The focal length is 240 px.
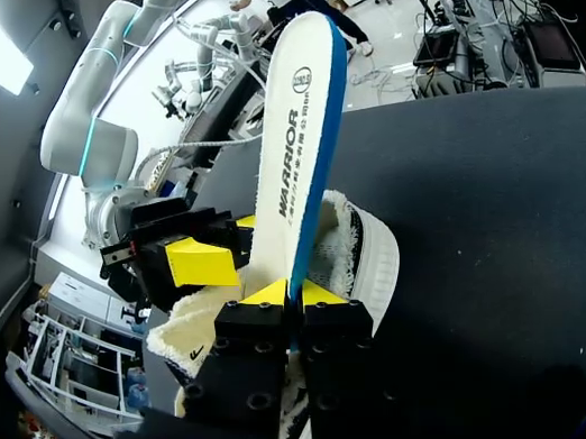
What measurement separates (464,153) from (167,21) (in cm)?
543.5

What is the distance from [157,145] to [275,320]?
14.828ft

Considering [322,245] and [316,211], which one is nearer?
[316,211]

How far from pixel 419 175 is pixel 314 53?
117mm

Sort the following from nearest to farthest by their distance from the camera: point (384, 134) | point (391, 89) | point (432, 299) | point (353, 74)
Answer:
1. point (432, 299)
2. point (384, 134)
3. point (391, 89)
4. point (353, 74)

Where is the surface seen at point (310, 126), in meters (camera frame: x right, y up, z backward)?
(0.007, 0.036, -0.087)

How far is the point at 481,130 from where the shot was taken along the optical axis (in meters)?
0.120

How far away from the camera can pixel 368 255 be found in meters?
0.123

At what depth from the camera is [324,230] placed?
134 millimetres

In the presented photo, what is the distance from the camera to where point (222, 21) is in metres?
1.090

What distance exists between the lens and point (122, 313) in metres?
2.522

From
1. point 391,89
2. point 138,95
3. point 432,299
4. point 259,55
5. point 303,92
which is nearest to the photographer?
point 303,92

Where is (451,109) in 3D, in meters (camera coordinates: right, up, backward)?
(0.128, 0.085, -0.144)

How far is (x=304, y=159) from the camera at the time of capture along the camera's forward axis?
92 mm

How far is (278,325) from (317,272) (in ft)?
0.183

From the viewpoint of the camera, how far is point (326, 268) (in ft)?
0.418

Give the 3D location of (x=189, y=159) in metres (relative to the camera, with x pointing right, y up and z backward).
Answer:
(-0.565, 0.312, -1.171)

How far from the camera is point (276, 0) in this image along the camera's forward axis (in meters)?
1.347

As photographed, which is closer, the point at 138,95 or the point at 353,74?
the point at 353,74

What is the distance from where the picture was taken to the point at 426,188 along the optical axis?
5.74 inches

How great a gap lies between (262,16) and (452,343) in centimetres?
585.2

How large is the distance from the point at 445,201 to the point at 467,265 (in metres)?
0.046

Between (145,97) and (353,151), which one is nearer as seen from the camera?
(353,151)
